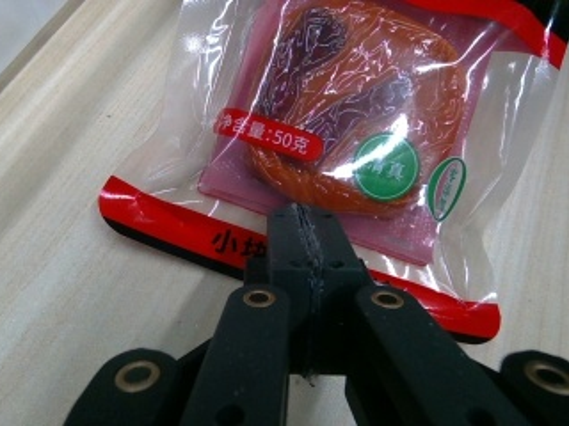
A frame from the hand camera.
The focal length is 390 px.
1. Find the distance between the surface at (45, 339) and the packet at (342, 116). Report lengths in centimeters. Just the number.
9.4
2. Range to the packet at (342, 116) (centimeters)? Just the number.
9.0
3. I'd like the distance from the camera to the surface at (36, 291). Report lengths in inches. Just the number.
3.9
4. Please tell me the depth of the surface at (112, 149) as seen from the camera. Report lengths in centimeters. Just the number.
11.7
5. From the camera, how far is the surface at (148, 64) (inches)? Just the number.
5.1
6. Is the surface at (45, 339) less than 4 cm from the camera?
no
